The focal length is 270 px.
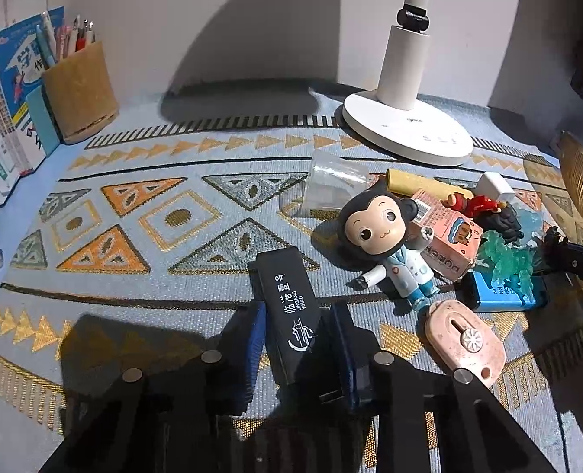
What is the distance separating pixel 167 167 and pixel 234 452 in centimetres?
21.2

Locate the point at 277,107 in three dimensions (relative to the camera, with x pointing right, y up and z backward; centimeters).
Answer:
(-1.7, 15.0, -28.4)

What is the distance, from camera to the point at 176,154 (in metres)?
0.221

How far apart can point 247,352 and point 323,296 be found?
0.064 m

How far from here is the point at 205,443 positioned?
0.045 metres

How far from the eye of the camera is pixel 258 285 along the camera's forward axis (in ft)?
0.459

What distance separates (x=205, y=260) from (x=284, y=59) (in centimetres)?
28.9

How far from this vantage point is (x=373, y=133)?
227mm

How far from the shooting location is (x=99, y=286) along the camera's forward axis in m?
0.132

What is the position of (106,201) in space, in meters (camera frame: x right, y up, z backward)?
(-0.154, 0.030, -0.181)

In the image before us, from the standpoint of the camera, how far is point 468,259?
0.129 metres

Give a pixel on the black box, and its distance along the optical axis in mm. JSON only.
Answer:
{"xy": [288, 316], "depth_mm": 118}

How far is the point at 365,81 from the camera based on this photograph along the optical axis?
1.043 ft

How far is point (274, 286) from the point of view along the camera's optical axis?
0.419 ft

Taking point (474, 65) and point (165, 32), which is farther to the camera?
point (474, 65)

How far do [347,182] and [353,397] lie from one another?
120mm

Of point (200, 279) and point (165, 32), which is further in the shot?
point (165, 32)

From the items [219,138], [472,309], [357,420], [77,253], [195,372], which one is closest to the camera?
[195,372]
